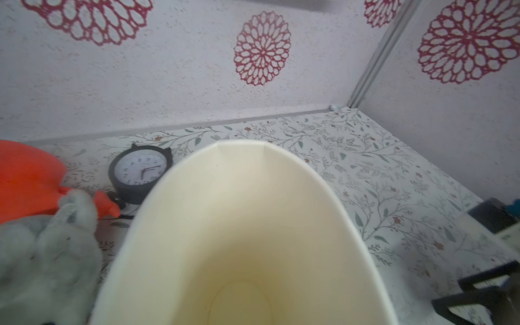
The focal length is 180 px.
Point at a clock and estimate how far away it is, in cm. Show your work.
Pixel: (141, 171)
Endpoints: (117, 193), (155, 146)
Apparent size = sqrt((155 - 117)**2 + (193 - 146)**2) = 60 px
Physical size ~ 10.2 cm
Distance from the camera = focal length * physical size / apparent size = 180 * 10.2 / 60 = 30.6 cm
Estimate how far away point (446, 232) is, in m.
0.362
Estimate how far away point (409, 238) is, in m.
0.342
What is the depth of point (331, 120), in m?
0.605
